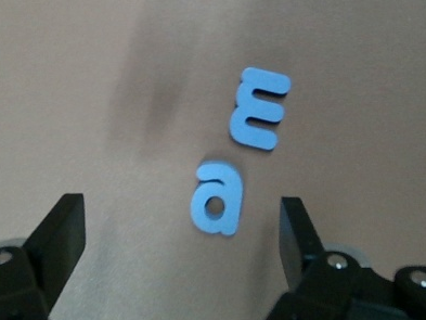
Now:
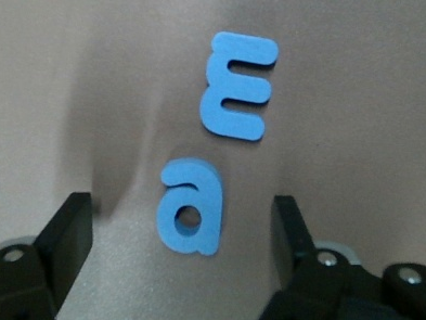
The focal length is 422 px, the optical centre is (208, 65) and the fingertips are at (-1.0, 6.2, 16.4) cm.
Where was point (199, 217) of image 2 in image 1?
[224, 206]
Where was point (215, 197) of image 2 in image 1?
[236, 191]
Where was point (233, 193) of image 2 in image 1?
[251, 188]
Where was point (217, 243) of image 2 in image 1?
[236, 226]
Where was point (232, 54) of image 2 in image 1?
[256, 84]
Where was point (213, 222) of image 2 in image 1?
[233, 210]
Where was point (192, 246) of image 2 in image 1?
[216, 228]
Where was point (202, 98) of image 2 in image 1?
[231, 115]
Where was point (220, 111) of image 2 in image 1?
[244, 126]
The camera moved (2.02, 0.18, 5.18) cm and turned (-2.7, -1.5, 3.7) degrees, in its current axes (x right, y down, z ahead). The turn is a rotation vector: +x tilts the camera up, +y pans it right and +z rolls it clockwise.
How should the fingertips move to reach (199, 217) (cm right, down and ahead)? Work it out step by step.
Match in image 1: (224, 206)
Lens distortion: small
Without the rotation = (224, 206) rotated by (2.7, 1.5, -3.7) degrees = (243, 183)
Parallax in x = 243 - 199 = 44 px
Pixels from centre = 243 - 208 = 35 px
Depth = (focal length × move right - pixels from centre × move ahead) / parallax = (422 × 2.02 - 35 × 5.18) / 44 = (852.44 - 181.3) / 44 = 671.14 / 44 = 15.3 cm
Right of the camera = (x - centre x) × depth / focal length = (199 - 208) × 15.3 / 422 = -0.3 cm
Down from the camera = (y - centre y) × depth / focal length = (217 - 65) × 15.3 / 422 = 5.5 cm
Offset = (right, down, depth) - fingertips = (-0.3, 5.5, 15.3) - (-1.0, 6.2, 16.4) = (0.7, -0.7, -1.1) cm
If I closed now, would that point be between the fingertips? yes
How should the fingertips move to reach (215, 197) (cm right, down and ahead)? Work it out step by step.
Match in image 1: (236, 191)
Lens distortion: small
Without the rotation = (236, 191) rotated by (2.7, 1.5, -3.7) degrees = (254, 168)
Parallax in x = 254 - 215 = 39 px
Pixels from centre = 254 - 208 = 46 px
Depth = (focal length × move right - pixels from centre × move ahead) / parallax = (422 × 2.02 - 46 × 5.18) / 39 = (852.44 - 238.28) / 39 = 614.16 / 39 = 15.7 cm
Right of the camera = (x - centre x) × depth / focal length = (215 - 208) × 15.7 / 422 = 0.3 cm
Down from the camera = (y - centre y) × depth / focal length = (197 - 65) × 15.7 / 422 = 4.9 cm
Offset = (right, down, depth) - fingertips = (0.3, 4.9, 15.7) - (-1.0, 6.2, 16.4) = (1.3, -1.3, -0.7) cm
If I closed now, would that point be between the fingertips? maybe
